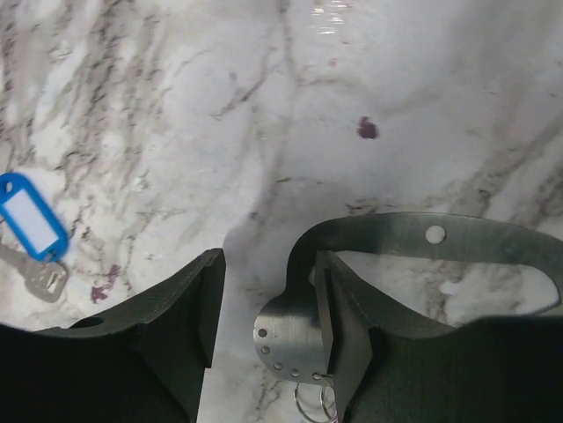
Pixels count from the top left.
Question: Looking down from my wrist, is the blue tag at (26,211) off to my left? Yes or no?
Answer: yes

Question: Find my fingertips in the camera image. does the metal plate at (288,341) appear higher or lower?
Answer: lower

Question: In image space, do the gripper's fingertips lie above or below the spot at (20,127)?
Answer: below

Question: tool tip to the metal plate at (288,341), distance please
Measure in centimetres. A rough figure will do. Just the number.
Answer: 4

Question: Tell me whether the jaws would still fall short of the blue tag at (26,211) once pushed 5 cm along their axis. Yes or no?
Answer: no

